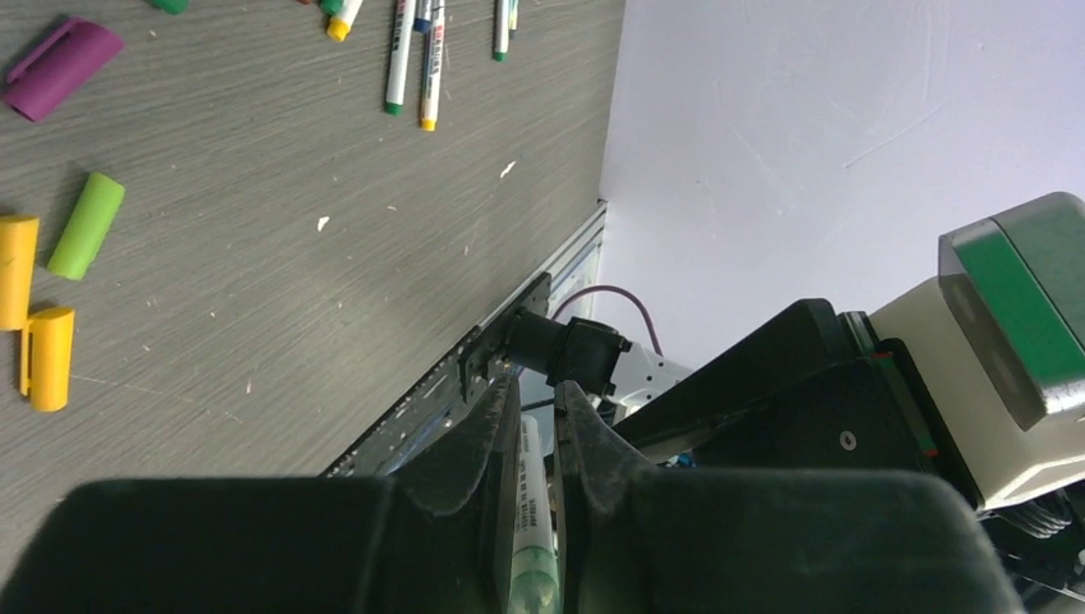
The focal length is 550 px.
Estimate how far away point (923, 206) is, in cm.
66.8
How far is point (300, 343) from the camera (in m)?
0.349
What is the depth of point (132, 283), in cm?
24.1
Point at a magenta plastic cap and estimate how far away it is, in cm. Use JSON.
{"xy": [81, 47], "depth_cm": 19.0}
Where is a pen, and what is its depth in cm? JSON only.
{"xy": [404, 45], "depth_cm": 33.4}
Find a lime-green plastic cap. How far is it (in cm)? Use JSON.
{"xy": [102, 192], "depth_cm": 20.9}
